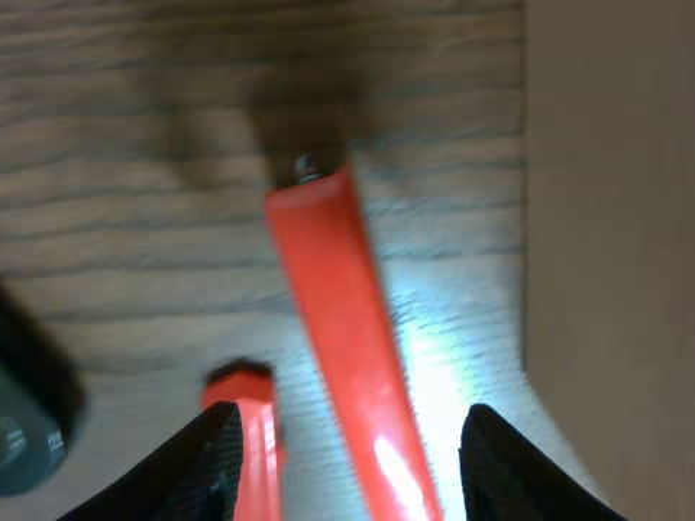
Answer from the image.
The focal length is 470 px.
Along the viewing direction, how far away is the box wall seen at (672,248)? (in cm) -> 8.1 cm
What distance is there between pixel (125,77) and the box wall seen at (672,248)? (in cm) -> 12.9 cm
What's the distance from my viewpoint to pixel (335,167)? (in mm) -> 132 mm
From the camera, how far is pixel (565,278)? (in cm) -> 12.4 cm
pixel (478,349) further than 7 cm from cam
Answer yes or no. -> yes
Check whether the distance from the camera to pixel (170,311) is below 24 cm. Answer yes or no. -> yes
